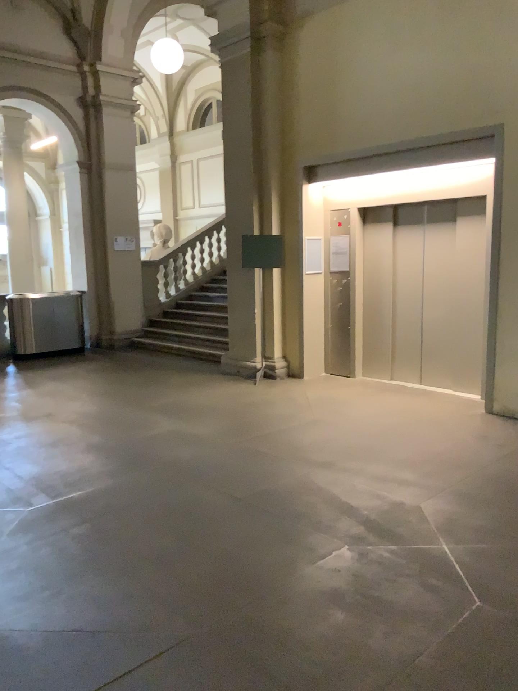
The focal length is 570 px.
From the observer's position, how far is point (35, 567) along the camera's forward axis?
2.88 meters

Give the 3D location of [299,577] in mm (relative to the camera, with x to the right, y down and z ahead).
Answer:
(199, 1148, 2754)

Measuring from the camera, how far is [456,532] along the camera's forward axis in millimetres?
3168

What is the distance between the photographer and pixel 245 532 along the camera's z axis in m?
3.22

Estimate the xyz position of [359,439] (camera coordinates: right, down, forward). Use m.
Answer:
(0.83, 0.84, 4.72)

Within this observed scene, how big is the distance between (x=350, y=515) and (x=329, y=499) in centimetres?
25

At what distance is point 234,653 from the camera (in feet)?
7.37

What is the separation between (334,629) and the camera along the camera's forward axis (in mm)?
2379

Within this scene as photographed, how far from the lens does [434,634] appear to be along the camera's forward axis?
2.33 meters

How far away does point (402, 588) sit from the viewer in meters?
2.65

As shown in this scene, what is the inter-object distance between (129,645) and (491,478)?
2.64m

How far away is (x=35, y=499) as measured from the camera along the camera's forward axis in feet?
12.0

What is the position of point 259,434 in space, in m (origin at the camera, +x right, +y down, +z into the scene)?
(0.01, 0.83, 4.95)

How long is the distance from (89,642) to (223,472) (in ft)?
6.13

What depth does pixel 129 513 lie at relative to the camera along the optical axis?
136 inches

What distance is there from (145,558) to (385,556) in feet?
4.03
